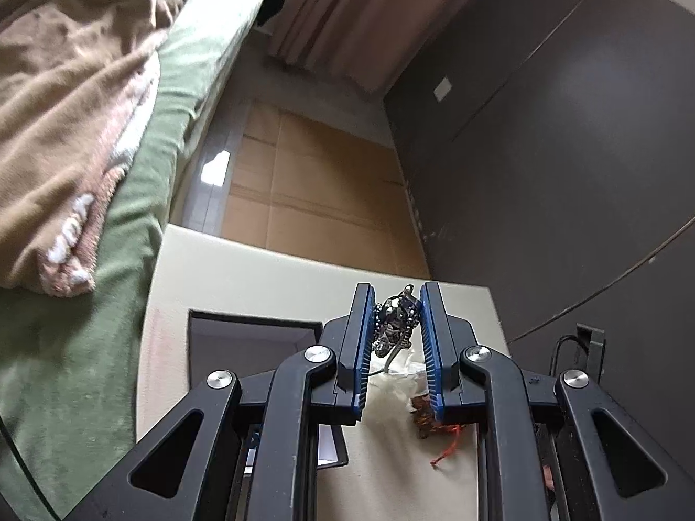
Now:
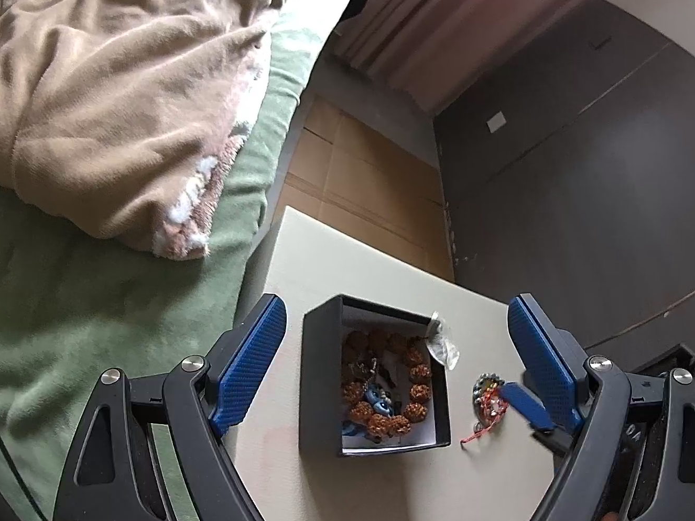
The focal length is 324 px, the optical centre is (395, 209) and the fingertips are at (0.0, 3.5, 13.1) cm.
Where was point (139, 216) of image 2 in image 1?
[28, 263]
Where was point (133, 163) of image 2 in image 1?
[17, 218]
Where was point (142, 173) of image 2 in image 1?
[27, 225]
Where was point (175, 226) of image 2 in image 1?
[53, 267]
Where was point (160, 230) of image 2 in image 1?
[43, 273]
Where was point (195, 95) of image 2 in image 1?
[72, 139]
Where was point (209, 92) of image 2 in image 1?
[87, 132]
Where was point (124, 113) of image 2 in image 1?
[8, 176]
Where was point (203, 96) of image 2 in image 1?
[81, 137]
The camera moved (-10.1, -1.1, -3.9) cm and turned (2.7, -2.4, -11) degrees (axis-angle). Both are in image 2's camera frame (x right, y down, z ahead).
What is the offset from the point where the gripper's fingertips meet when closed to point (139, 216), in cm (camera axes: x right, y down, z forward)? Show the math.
In image 1: (28, 263)
Lens distortion: too large to triangulate
Estimated depth ≈ 16.1 cm
Right of the camera ≈ -16.5 cm
Down from the camera ≈ 0.5 cm
Offset = (right, down, depth) − fingertips = (-16.5, 0.5, 16.1) − (0.0, 3.5, 13.1) = (-16.5, -3.0, 3.0) cm
Would closing now pinch that exact spot? no
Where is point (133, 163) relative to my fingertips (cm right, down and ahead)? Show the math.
In image 1: (17, 218)
Lens distortion: too large to triangulate
Estimated depth ≈ 16.2 cm
Right of the camera ≈ -17.4 cm
Down from the camera ≈ -3.1 cm
Offset = (right, down, depth) − fingertips = (-17.4, -3.1, 16.2) − (0.0, 3.5, 13.1) = (-17.4, -6.6, 3.1) cm
Would closing now pinch that exact spot? no
